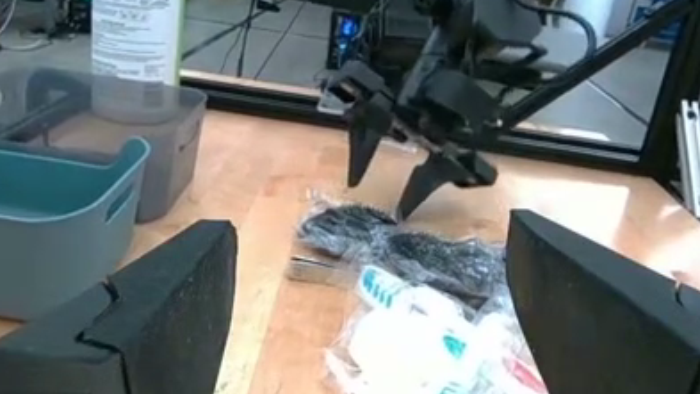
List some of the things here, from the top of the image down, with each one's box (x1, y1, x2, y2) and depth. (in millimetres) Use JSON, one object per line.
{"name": "clear plastic bag", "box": [297, 193, 506, 308], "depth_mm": 410}
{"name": "packaged black item", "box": [297, 203, 397, 259], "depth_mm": 459}
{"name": "packaged black item", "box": [376, 232, 506, 308], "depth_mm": 410}

